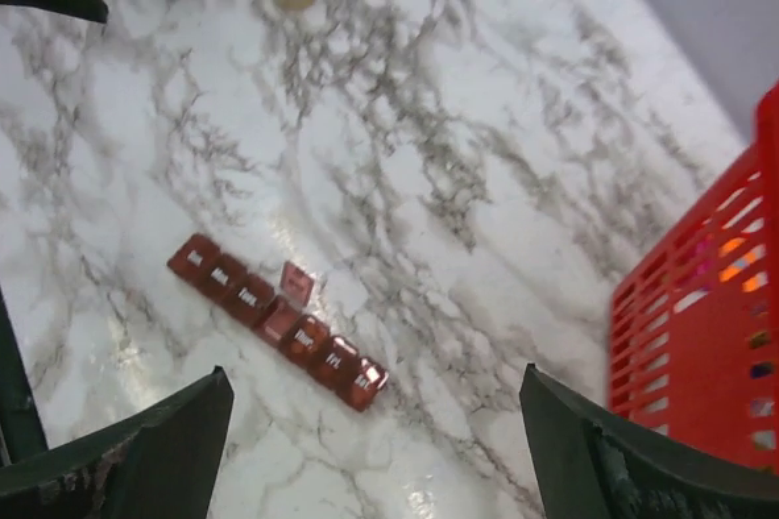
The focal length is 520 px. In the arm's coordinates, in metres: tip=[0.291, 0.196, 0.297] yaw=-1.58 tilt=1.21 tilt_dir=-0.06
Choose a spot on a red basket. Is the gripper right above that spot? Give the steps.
Red basket: pixel (712, 316)
Where the gripper would land: (342, 459)
Offset right in the picture: about 0.202 m
Offset up in the picture: about 0.066 m
Picture right, in the arm's axes = (cos(yaw), sin(yaw)) = (cos(-1.58), sin(-1.58)) = (-0.009, -1.000)
Picture up, in the arm's axes = (-sin(yaw), cos(yaw)) = (1.000, -0.009)
Move = offset right * picture right + offset up * picture up = 0.202 * (-0.009, -1.000) + 0.066 * (1.000, -0.009) = (0.064, -0.203) m
New position = tip + move = (0.291, 0.196) + (0.064, -0.203) = (0.355, -0.007) m
Distance to move = sqrt(0.064^2 + (-0.203)^2) = 0.213 m
Lined up (within 0.02 m)? 0.213 >= 0.02, so no
